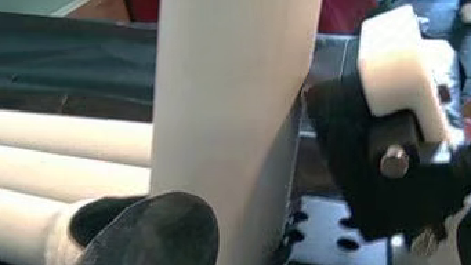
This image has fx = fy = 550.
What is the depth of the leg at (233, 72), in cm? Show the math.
True size ≈ 3.4 cm
Opposite edges: (157, 67), (303, 77)
Size in pixels = √((303 − 157)² + (77 − 67)²) = 146 px
Depth = focal length × true size / size in pixels = 550 × 3.4 / 146 = 12.8 cm
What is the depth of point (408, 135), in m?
0.108
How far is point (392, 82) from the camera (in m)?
0.109
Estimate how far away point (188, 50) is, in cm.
12.4
